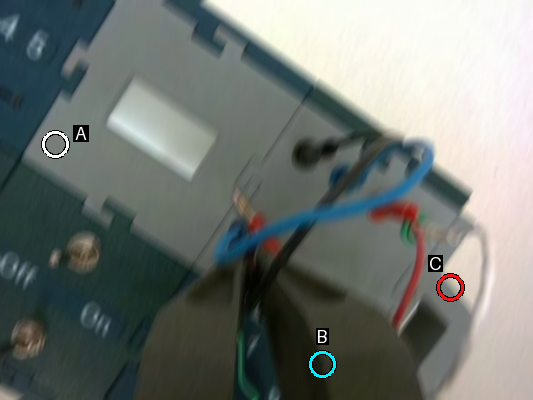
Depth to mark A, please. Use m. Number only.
0.163
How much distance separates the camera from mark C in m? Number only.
0.197
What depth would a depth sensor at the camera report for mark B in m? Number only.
0.072
